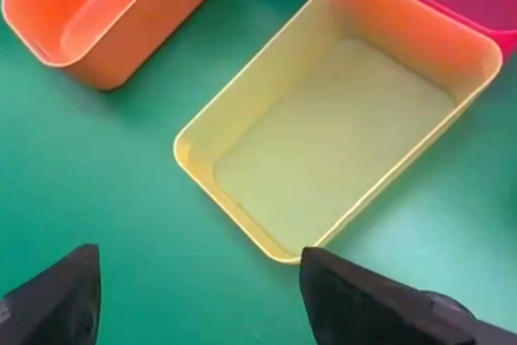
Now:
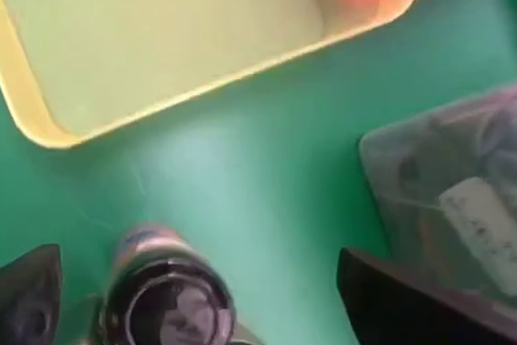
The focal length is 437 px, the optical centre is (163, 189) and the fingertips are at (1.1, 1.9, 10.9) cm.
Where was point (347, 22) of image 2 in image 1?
[467, 87]
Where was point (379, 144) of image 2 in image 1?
out of view
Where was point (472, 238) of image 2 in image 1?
out of view
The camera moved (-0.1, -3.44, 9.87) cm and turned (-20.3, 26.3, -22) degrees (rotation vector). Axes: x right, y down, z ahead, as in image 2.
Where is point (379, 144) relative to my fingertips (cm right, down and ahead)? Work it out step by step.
Same point in image 1: out of view, so can't triangulate
Depth ≈ 23.9 cm
Right of the camera = (x - centre x) · depth / focal length = (379 - 163) · 23.9 / 437 = 11.8 cm
Down from the camera = (y - centre y) · depth / focal length = (144 - 189) · 23.9 / 437 = -2.5 cm
From the fingertips = (right, down, depth) - fingertips = (11.8, -2.5, 23.9) - (1.1, 1.9, 10.9) = (10.7, -4.4, 13.0) cm
Would closing now pinch that exact spot? no
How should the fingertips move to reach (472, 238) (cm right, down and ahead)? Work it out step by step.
Same point in image 1: out of view, so can't triangulate
Depth ≈ 18.8 cm
Right of the camera = (x - centre x) · depth / focal length = (472 - 163) · 18.8 / 437 = 13.3 cm
Down from the camera = (y - centre y) · depth / focal length = (238 - 189) · 18.8 / 437 = 2.1 cm
From the fingertips = (right, down, depth) - fingertips = (13.3, 2.1, 18.8) - (1.1, 1.9, 10.9) = (12.2, 0.2, 7.9) cm
Would closing now pinch that exact spot? no
